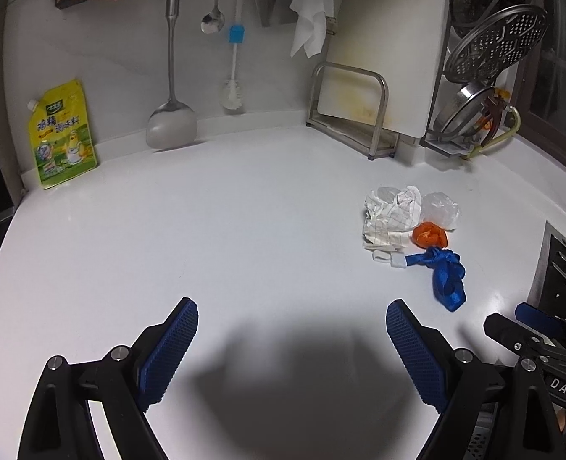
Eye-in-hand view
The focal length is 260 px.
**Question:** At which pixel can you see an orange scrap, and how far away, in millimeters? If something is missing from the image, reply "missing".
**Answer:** [429, 235], 264 mm

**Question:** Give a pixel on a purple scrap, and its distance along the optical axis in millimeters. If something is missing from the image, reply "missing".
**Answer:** missing

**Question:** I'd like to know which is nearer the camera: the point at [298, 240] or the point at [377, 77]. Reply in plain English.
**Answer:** That would be the point at [298, 240].

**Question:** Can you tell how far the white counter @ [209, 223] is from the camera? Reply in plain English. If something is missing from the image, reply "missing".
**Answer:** It's 284 mm away.

